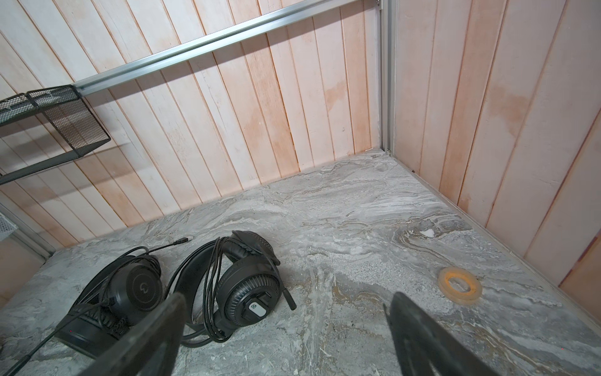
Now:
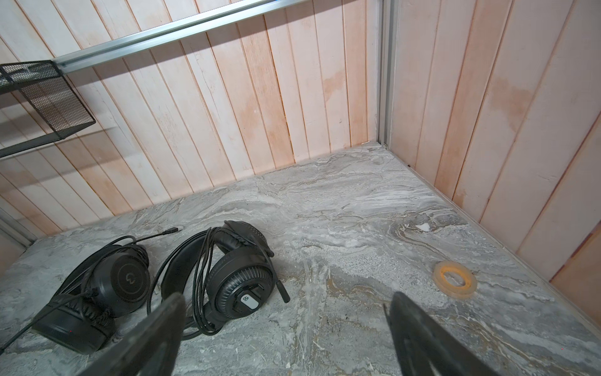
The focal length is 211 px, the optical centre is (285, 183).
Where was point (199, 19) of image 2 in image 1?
[206, 40]
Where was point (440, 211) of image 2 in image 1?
[445, 217]
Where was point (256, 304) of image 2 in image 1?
[264, 311]
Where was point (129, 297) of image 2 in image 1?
[143, 306]
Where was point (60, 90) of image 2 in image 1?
[79, 111]
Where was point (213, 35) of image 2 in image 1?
[219, 54]
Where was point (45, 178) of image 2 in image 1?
[64, 193]
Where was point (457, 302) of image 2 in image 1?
[463, 308]
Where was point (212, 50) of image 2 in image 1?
[218, 68]
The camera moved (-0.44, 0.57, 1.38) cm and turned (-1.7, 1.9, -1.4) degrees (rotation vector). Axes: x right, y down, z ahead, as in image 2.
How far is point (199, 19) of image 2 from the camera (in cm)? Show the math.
Same point in image 1: (206, 40)
Lens distortion: small, but non-square pixels can throw off triangulation
Estimated depth ≈ 44.9 cm
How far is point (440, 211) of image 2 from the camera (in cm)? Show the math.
Same point in image 1: (445, 217)
Lens distortion: small
Corrected for the turn = (445, 217) rotated by (1.7, -1.9, 1.4) degrees = (433, 214)
Shift in x = 433 − 440 = -7 px, too small to triangulate
Estimated depth ≈ 39.1 cm
